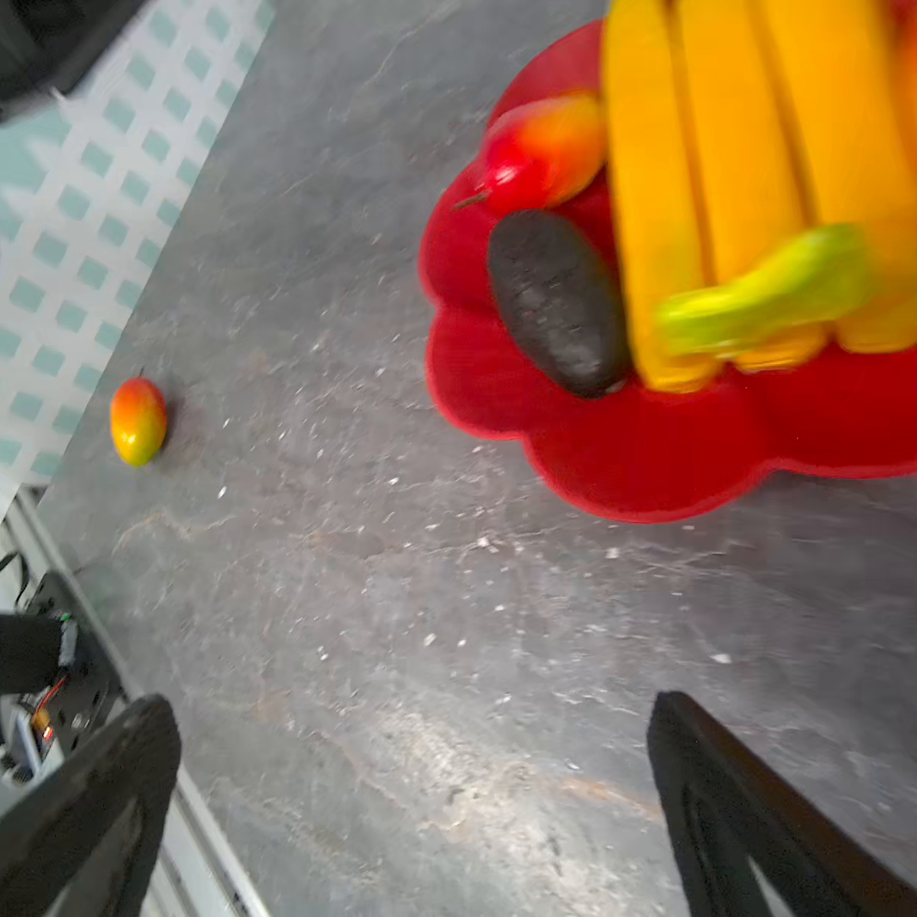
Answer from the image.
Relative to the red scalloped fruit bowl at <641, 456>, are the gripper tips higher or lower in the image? lower
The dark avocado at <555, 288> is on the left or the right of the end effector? right
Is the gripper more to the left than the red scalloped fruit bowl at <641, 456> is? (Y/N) Y
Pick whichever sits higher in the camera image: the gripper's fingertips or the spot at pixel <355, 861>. the gripper's fingertips
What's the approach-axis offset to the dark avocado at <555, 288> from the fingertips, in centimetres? around 17.0 cm
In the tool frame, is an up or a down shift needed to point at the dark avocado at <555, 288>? up
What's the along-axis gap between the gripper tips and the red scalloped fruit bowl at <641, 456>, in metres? around 0.119 m
